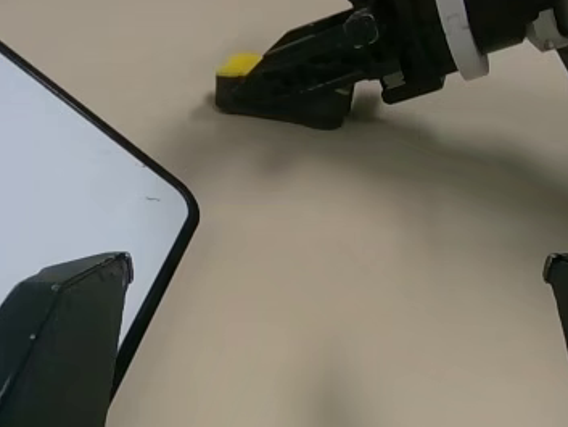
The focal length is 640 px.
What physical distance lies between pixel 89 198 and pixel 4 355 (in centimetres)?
14.2

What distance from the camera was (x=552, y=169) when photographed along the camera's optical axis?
0.942 feet

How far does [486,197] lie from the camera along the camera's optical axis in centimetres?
26.7

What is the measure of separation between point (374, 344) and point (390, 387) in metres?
0.017

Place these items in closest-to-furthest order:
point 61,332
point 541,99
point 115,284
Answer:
point 61,332
point 115,284
point 541,99

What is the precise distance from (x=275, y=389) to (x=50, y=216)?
0.272 feet

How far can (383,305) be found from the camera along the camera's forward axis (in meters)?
0.213

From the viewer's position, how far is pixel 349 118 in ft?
1.067

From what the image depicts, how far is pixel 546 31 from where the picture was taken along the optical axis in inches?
10.74

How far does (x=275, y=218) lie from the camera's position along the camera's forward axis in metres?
0.252

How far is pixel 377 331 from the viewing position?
0.202 meters

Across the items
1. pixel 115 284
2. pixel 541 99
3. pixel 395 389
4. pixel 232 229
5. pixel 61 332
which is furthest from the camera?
pixel 541 99

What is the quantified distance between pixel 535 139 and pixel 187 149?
168mm

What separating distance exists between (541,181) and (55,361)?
0.828ft

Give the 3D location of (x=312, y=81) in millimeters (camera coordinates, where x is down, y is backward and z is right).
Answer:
(-63, -303, 14)

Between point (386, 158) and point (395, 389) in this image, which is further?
point (386, 158)

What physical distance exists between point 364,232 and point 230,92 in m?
0.118

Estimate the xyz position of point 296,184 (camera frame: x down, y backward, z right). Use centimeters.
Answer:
(-1.2, -27.2, 0.5)

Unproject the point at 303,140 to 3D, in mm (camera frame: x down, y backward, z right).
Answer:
(-34, -304, 9)

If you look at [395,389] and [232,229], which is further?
[232,229]

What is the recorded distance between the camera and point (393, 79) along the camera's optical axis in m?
0.295

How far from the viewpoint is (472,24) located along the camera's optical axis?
0.268 meters
